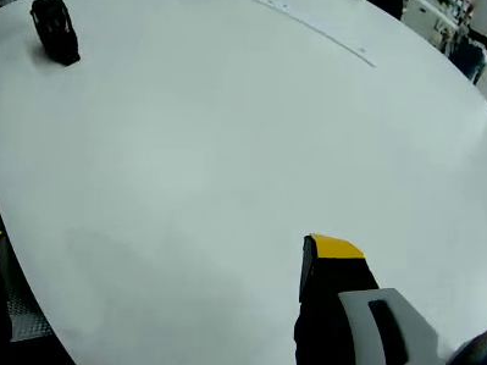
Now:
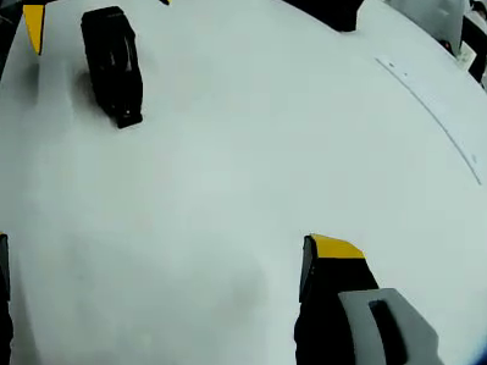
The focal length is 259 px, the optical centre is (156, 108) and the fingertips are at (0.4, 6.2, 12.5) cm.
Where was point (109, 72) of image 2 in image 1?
[55, 34]
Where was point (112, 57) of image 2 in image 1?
[57, 22]
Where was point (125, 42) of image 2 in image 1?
[63, 13]
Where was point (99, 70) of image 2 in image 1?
[48, 32]
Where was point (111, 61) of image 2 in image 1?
[56, 24]
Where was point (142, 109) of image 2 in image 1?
[79, 51]
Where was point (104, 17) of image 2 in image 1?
out of view
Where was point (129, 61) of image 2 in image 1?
[67, 25]
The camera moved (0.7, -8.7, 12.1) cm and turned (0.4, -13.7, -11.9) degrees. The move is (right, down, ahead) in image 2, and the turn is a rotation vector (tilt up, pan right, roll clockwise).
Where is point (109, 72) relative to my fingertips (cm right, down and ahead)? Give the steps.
In image 1: (55, 34)
Lens distortion: too large to triangulate
Depth by eye ≈ 23.1 cm
Right of the camera = (x - centre x) * depth / focal length = (109 - 156) * 23.1 / 259 = -4.2 cm
Down from the camera = (y - centre y) * depth / focal length = (72 - 108) * 23.1 / 259 = -3.2 cm
Offset = (right, down, depth) - fingertips = (-4.2, -3.2, 23.1) - (0.4, 6.2, 12.5) = (-4.6, -9.4, 10.6) cm
If I closed now, would that point be between the fingertips? no
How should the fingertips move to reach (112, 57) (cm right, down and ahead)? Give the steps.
In image 1: (57, 22)
Lens distortion: too large to triangulate
Depth by eye ≈ 23.1 cm
Right of the camera ≈ -4.0 cm
Down from the camera ≈ -4.7 cm
Offset = (right, down, depth) - fingertips = (-4.0, -4.7, 23.1) - (0.4, 6.2, 12.5) = (-4.4, -10.9, 10.6) cm
If I closed now, would that point be between the fingertips? no
